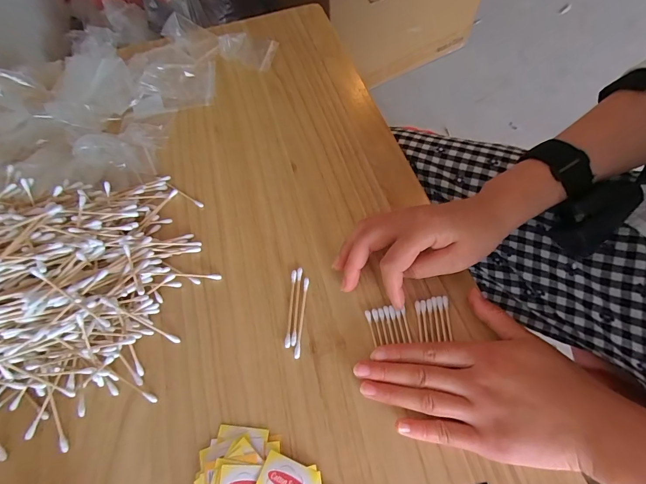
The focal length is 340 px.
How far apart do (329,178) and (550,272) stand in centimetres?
24.1

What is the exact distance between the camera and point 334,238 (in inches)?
13.24

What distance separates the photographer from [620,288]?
0.992 feet

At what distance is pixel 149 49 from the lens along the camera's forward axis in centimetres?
51.2

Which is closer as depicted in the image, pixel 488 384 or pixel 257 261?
pixel 488 384

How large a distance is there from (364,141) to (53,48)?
1.582 m

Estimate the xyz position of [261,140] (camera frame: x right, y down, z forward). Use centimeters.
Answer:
(-7.5, -12.5, 41.8)

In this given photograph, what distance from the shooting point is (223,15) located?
121.6cm

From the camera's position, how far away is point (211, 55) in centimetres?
49.6

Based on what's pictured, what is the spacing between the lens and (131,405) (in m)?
0.276

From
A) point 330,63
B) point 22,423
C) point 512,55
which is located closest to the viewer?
point 22,423

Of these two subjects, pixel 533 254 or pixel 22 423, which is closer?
pixel 22 423

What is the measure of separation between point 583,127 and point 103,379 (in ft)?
1.515

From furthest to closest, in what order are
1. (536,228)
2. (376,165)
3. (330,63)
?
(330,63) → (376,165) → (536,228)

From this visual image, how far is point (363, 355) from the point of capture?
0.286 m

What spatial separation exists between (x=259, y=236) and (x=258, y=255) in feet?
0.071

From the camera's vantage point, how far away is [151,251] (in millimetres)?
324

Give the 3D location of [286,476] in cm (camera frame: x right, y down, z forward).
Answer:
(-2.6, 16.7, 24.3)

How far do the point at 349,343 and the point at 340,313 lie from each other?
0.028 meters

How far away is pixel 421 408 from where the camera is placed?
0.813 ft

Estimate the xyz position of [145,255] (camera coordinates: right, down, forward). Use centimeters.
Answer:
(-16.7, 1.3, 32.1)

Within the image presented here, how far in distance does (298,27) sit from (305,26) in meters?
0.012

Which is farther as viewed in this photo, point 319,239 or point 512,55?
point 512,55
